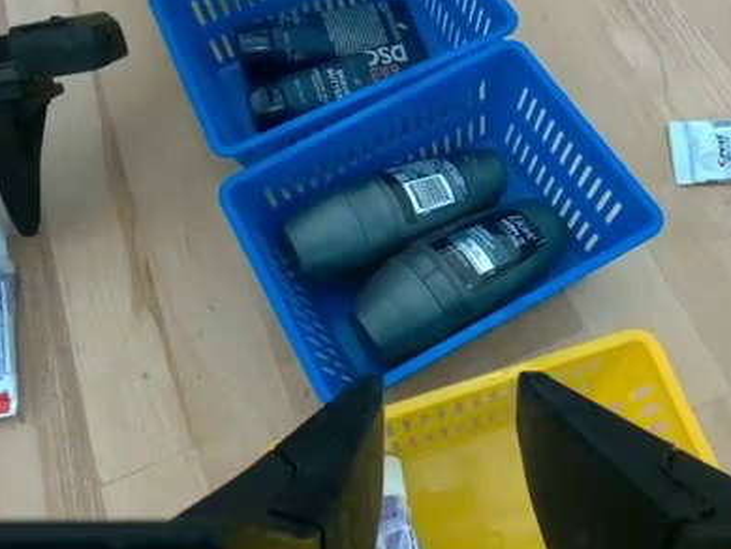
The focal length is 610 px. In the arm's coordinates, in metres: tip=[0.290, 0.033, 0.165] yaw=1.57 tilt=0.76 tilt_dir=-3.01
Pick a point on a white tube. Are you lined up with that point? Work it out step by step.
White tube: at (397, 544)
Where the gripper would land, going straight down: (462, 484)
Offset right in the image ~ -0.025 m
Offset up in the image ~ -0.023 m
Image right, in the arm's axes = (cos(yaw), sin(yaw)) = (cos(1.57), sin(1.57)) = (0.001, 1.000)
Image up, in the arm's axes = (-sin(yaw), cos(yaw)) = (-1.000, 0.001)
Move = offset right * image right + offset up * image up = -0.025 * (0.001, 1.000) + (-0.023) * (-1.000, 0.001) = (0.023, -0.025) m
New position = tip + move = (0.290, 0.033) + (0.023, -0.025) = (0.313, 0.008) m
Length of the move = sqrt(0.023**2 + (-0.025)**2) = 0.034 m
Lined up (within 0.02 m)? 0.034 >= 0.02, so no
